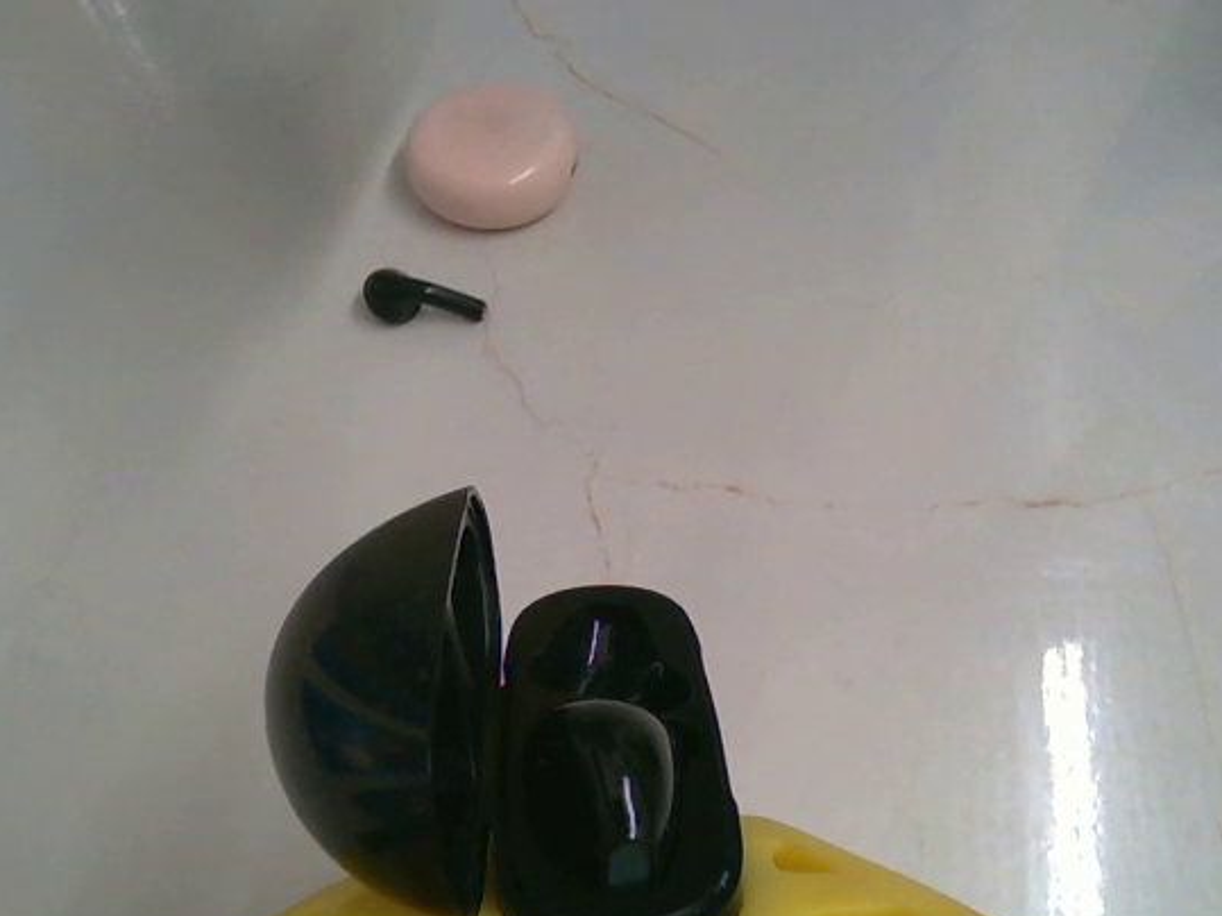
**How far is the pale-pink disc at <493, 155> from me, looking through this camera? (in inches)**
Roughly 9.8 inches.

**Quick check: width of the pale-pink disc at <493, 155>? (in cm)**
The pale-pink disc at <493, 155>: about 4.9 centimetres.

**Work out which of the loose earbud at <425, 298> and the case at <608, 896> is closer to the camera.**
The case, it seems.

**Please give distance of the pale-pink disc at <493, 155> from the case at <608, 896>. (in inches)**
Just about 9.0 inches.

